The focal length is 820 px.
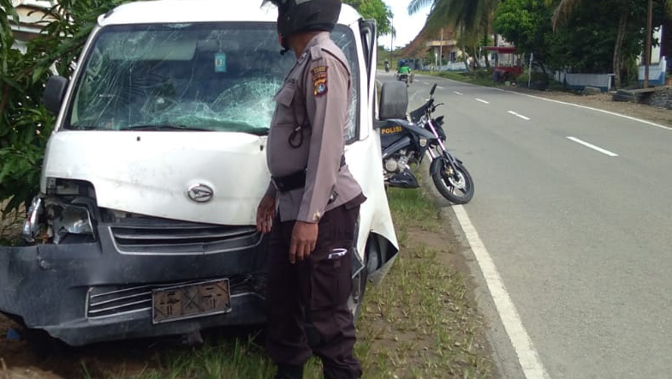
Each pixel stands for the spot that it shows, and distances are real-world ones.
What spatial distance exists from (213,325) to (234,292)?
0.64 feet

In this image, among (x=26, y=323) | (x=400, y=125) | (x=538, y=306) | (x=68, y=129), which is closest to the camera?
(x=26, y=323)

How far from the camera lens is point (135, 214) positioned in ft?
13.4

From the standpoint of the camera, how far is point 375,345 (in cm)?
511

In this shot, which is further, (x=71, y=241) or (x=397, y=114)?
(x=397, y=114)

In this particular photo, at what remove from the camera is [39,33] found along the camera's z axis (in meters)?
6.60

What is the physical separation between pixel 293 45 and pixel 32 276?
166 centimetres

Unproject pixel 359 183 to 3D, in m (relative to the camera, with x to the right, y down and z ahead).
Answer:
(0.13, -0.03, 4.48)

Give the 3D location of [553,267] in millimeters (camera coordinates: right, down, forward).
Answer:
(1840, 661, 7150)

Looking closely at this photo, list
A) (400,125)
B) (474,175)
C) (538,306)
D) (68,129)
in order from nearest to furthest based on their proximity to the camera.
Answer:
(68,129)
(538,306)
(400,125)
(474,175)

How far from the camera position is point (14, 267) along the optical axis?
3.78m

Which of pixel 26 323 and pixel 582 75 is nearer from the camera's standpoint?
pixel 26 323

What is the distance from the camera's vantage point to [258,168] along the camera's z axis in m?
4.21

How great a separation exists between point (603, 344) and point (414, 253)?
2.44m

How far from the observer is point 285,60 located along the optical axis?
491 centimetres

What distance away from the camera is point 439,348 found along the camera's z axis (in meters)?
5.08

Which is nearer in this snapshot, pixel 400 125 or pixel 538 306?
pixel 538 306

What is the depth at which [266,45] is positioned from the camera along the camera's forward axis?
196 inches

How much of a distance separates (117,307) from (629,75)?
3339 centimetres

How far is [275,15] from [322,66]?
1652mm

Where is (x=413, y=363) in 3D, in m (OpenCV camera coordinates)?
(0.45, 1.02, 4.84)

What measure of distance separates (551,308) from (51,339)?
3.56 m

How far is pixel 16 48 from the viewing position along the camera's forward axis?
6253 mm
